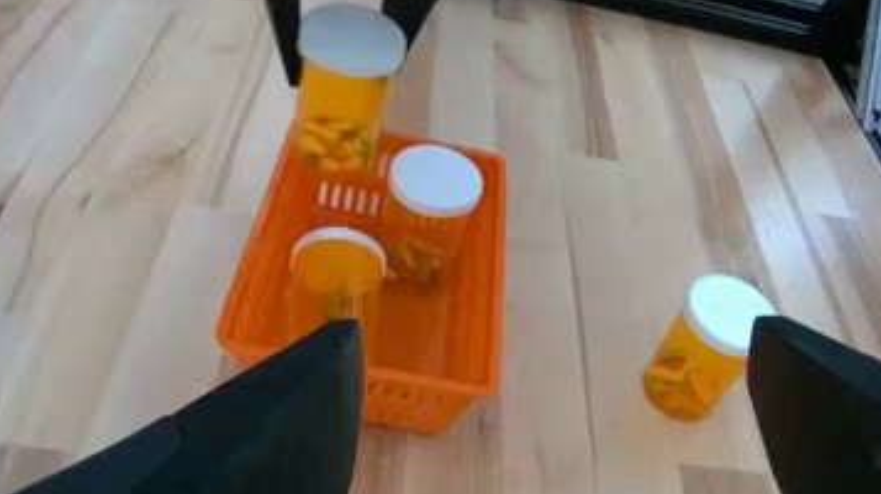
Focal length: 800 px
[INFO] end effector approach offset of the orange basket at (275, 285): 24.0 centimetres
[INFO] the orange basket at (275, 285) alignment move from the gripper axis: left: 11.1 centimetres, down: 10.2 centimetres
